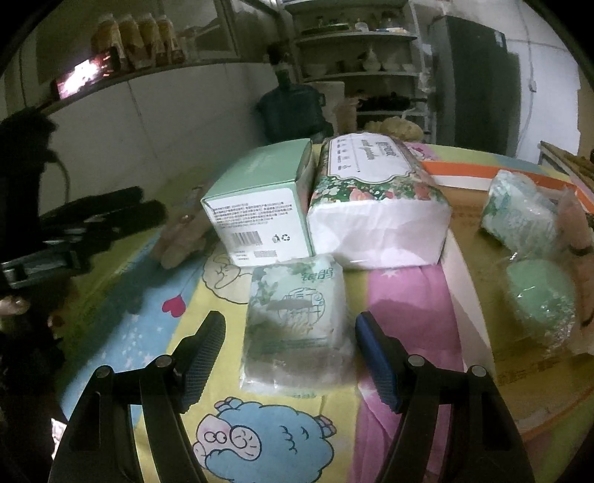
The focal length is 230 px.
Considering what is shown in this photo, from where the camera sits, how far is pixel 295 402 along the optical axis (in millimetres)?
100

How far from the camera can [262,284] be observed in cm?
13.2

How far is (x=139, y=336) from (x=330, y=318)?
0.511ft

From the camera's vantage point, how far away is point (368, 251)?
0.134 m

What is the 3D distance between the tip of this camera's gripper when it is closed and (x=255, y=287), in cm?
2.9

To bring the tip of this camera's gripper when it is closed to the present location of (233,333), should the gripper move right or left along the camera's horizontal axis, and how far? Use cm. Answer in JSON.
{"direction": "left", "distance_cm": 3.9}

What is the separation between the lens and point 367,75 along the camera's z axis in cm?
143.9

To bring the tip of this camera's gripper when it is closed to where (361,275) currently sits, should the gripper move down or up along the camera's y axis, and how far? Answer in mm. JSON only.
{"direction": "up", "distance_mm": 22}

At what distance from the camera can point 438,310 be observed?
113 mm

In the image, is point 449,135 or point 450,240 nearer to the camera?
point 450,240

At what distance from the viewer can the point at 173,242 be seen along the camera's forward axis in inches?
7.57

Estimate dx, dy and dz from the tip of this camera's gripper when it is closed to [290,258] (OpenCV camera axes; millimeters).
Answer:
(-2, -33, 30)

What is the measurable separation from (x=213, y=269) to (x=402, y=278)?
14.6 centimetres

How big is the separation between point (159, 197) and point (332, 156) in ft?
1.191

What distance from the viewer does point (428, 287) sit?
126 mm

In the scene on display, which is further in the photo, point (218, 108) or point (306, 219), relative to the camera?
point (218, 108)

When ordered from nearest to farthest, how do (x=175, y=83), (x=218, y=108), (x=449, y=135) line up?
1. (x=175, y=83)
2. (x=218, y=108)
3. (x=449, y=135)

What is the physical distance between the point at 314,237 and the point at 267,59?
143.8 cm

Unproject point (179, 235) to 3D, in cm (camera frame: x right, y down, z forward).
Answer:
(-10.4, -1.7, 19.3)

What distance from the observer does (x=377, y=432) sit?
0.258 feet

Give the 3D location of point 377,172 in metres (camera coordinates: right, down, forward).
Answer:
(0.052, -0.049, 0.127)

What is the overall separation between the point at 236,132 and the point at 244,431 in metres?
0.800

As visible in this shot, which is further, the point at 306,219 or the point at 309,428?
the point at 306,219

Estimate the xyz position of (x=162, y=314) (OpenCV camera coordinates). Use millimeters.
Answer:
(-107, 50, 161)

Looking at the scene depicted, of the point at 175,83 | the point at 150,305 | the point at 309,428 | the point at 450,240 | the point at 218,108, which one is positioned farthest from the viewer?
the point at 218,108

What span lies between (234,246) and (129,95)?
1.414 feet

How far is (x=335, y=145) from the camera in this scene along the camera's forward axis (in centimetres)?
17.9
